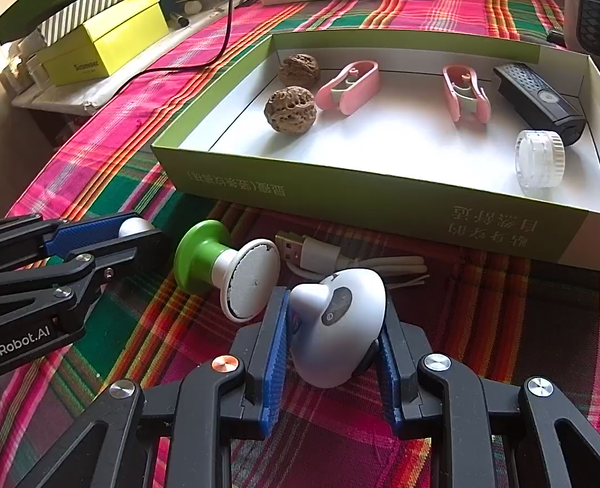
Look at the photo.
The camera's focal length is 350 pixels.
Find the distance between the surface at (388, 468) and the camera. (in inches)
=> 3.8 inches
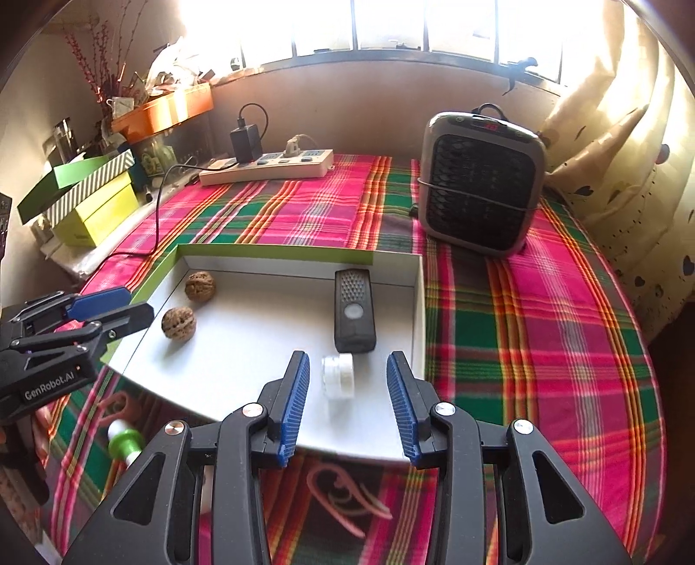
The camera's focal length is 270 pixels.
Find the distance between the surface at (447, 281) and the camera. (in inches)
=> 8.9 inches
